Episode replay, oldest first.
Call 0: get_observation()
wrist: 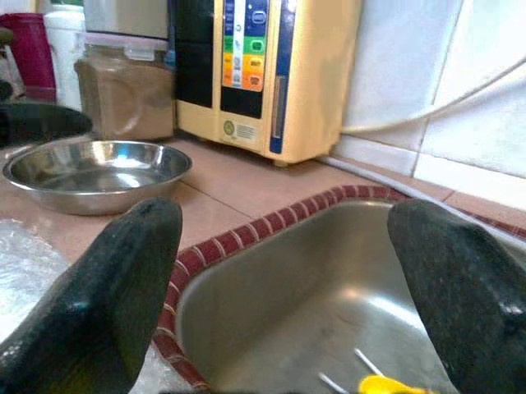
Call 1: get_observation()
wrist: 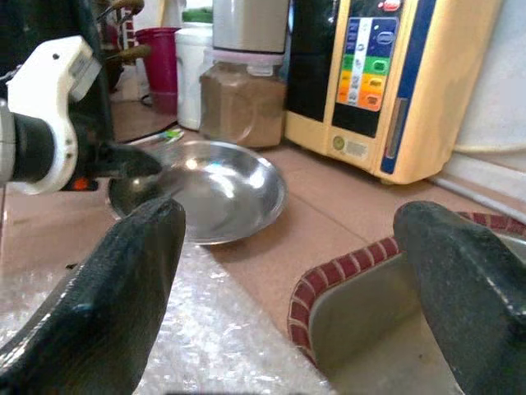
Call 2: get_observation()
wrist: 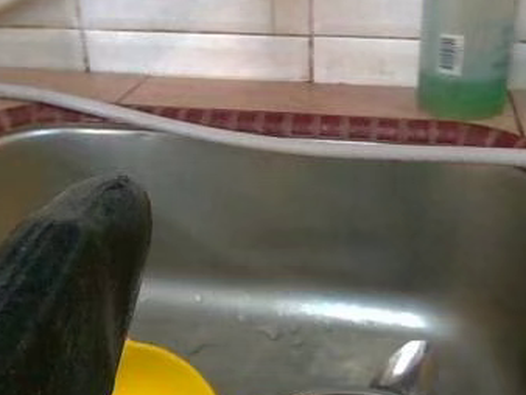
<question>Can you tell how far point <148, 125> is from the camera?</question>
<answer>17.1 inches</answer>
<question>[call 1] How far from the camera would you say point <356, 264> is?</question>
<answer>11.3 inches</answer>
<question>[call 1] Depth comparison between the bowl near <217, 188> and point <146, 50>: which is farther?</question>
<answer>Point <146, 50></answer>
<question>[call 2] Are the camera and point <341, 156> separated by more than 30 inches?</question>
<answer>No</answer>
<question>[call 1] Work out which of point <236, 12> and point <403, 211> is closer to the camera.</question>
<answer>Point <403, 211></answer>
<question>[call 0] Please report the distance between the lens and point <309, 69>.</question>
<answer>14.3 inches</answer>
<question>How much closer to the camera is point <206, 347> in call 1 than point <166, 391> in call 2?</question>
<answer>8.8 inches</answer>
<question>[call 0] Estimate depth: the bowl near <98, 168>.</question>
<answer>14.2 inches</answer>
